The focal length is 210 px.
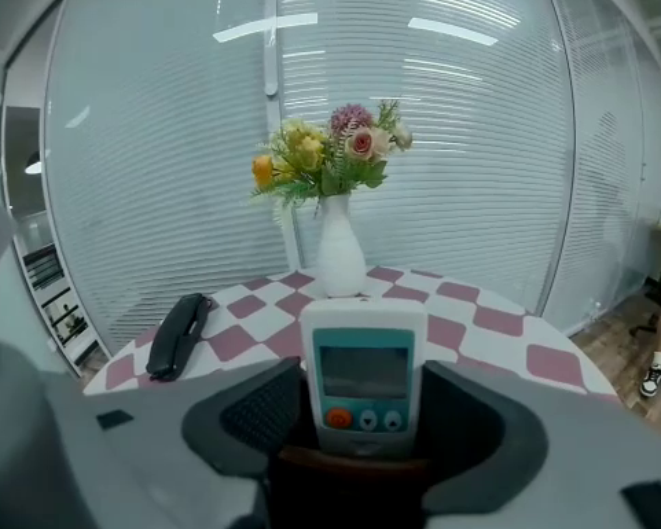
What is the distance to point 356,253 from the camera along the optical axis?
399 millimetres

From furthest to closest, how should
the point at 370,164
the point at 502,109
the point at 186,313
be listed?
the point at 502,109 → the point at 186,313 → the point at 370,164

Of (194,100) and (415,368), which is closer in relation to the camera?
(415,368)

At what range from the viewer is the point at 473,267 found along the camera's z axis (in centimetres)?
58.9

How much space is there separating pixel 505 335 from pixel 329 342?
311mm

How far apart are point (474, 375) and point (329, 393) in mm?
62

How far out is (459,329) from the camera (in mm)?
279

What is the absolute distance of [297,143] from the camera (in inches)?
12.01

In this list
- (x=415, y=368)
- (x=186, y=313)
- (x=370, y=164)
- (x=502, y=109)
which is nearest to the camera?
(x=415, y=368)

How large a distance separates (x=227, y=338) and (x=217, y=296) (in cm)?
19.0

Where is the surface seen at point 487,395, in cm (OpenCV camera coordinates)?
(4.6, 4.1, 4.6)

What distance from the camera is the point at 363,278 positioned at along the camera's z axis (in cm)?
42.1

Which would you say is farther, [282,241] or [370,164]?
[282,241]

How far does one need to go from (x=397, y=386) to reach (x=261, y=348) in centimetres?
28.1

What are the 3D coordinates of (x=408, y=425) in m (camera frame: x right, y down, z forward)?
(0.034, 0.075, 0.078)

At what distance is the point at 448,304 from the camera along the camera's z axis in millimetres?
341

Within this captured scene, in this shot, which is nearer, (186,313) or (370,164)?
(370,164)

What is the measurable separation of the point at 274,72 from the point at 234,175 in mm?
279

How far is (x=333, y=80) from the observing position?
0.408 m

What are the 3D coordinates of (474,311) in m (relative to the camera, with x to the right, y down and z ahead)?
(0.250, 0.085, 0.307)

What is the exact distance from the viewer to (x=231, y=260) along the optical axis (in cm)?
59.2

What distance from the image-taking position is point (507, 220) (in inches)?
20.69

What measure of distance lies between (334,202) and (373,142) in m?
0.130
